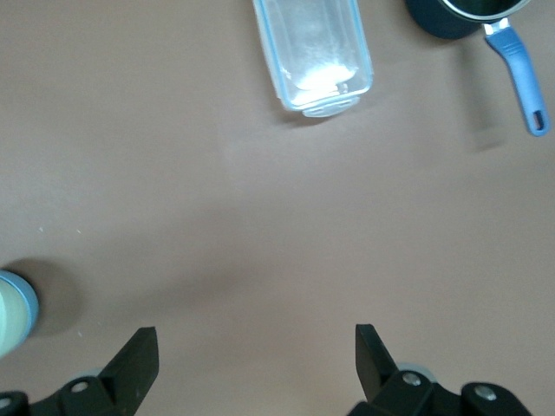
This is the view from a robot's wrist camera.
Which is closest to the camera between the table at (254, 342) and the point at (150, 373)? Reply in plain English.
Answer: The point at (150, 373) is nearer.
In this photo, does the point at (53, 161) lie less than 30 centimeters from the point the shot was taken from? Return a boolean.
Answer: False
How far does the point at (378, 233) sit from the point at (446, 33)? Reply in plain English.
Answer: Somewhere around 32.9 centimeters.
